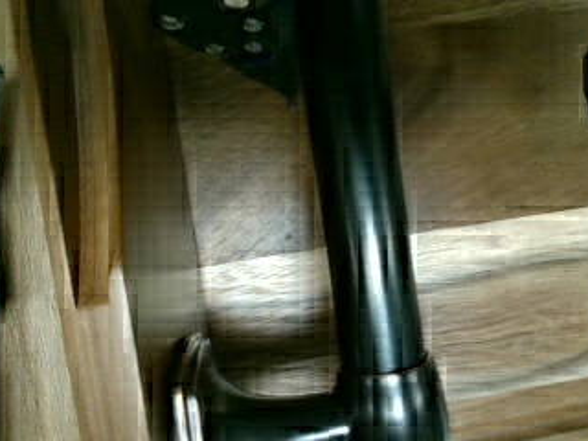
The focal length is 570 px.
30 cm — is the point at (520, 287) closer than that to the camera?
Yes.
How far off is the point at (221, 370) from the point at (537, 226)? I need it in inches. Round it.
Roughly 5 in in a straight line.
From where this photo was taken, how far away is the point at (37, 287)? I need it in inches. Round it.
8 in from the camera.
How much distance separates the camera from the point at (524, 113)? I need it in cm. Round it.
Around 20 cm.
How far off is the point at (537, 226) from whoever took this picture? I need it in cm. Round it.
Estimated at 21 cm.
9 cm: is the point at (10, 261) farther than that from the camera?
Yes.
